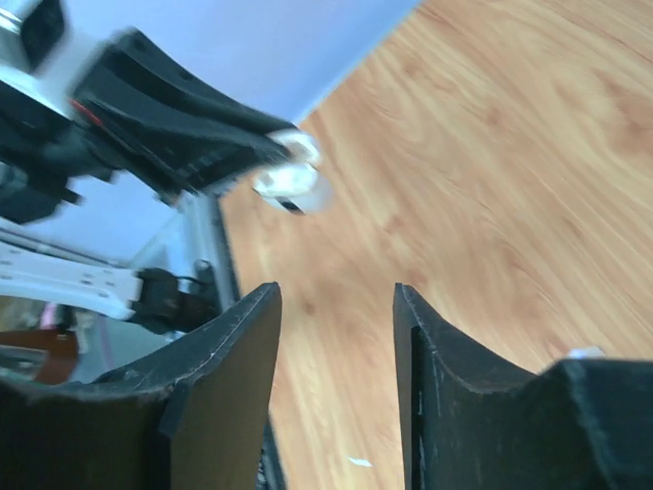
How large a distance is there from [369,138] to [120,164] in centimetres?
43.4

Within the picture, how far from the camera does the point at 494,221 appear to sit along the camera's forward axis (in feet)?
1.597

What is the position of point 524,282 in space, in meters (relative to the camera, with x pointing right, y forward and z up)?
(0.205, 0.441, -0.038)

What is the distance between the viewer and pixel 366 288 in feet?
1.869

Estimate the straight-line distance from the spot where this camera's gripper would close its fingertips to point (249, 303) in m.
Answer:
0.035

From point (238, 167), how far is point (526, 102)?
1.260ft

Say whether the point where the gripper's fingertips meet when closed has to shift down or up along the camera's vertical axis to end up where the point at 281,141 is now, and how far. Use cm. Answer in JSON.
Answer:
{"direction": "up", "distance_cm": 8.4}

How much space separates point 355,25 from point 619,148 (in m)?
0.521

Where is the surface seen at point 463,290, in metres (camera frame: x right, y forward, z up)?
(0.154, 0.482, -0.051)

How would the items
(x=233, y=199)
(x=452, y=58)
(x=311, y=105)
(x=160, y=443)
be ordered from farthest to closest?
(x=233, y=199) → (x=311, y=105) → (x=452, y=58) → (x=160, y=443)

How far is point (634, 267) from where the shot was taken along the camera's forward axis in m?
0.382

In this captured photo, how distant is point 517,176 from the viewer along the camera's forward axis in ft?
1.598

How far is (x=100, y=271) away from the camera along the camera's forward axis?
24.29 inches

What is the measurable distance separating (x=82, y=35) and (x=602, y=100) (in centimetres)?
48.2

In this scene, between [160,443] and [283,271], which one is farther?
[283,271]

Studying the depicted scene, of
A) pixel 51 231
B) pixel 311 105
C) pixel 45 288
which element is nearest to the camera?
pixel 45 288

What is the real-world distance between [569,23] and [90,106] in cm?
53.4

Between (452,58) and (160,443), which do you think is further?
(452,58)

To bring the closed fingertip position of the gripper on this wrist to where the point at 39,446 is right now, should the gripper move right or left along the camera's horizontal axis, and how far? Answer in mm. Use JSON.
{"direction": "left", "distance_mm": 31}

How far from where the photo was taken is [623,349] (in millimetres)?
366

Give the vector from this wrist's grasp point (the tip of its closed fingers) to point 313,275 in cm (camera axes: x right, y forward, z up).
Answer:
(-1.9, 49.2, -2.7)

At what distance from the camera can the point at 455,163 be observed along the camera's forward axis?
548 mm

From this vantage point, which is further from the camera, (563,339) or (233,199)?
(233,199)

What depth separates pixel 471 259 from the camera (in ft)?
1.600

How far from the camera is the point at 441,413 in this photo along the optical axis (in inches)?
2.76

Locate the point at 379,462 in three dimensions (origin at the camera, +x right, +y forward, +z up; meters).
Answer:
(0.058, 0.476, -0.238)

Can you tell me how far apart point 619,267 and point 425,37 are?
453 mm
